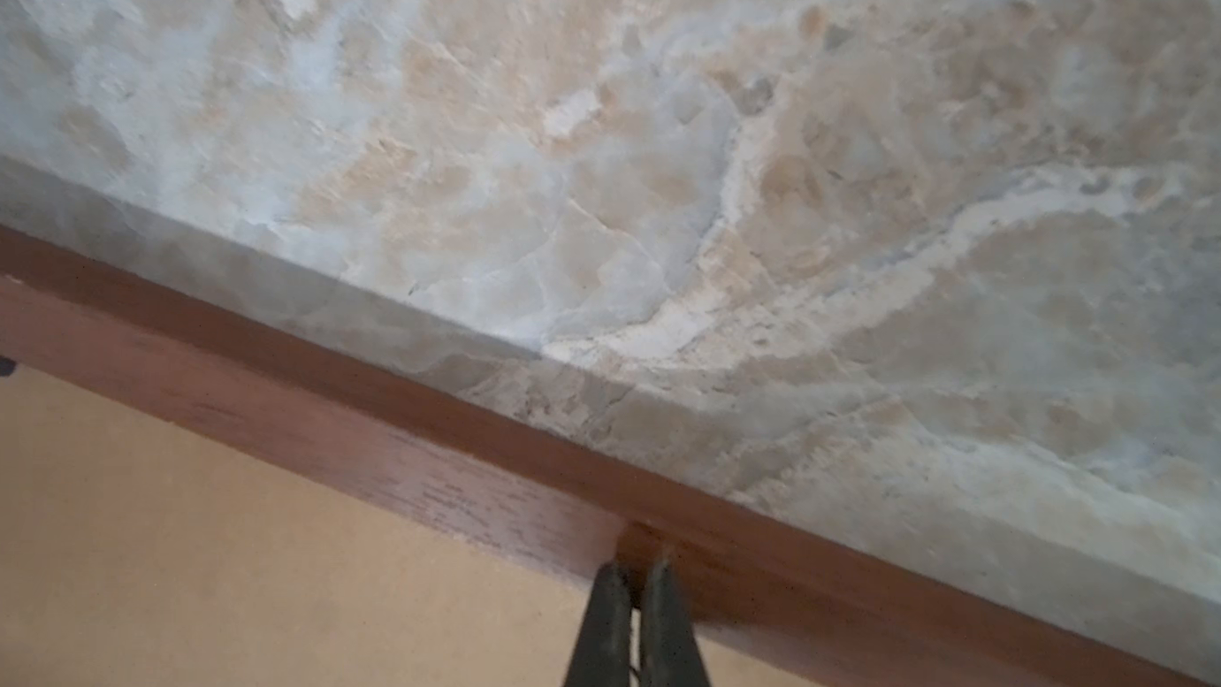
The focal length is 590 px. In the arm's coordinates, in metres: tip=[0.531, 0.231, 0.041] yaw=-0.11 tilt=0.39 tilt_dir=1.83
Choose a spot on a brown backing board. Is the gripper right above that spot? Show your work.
Brown backing board: pixel (984, 673)
Going straight down, the gripper lands at: (646, 546)
Offset right in the image ≈ 0.054 m
Offset up in the image ≈ -0.009 m
Image right, in the arm's axes = (cos(yaw), sin(yaw)) = (cos(-0.11), sin(-0.11)) = (0.994, -0.110)
Image up, in the arm's axes = (-sin(yaw), cos(yaw)) = (0.110, 0.994)
Move = offset right × image right + offset up × image up = 0.054 × (0.994, -0.110) + (-0.009) × (0.110, 0.994) = (0.053, -0.015) m
Goal = tip + move = (0.531, 0.231) + (0.053, -0.015) = (0.584, 0.216) m
Length of the move = √(0.053² + (-0.015)²) = 0.055 m
Lined up (within 0.02 m)? 0.055 ≥ 0.02, so no
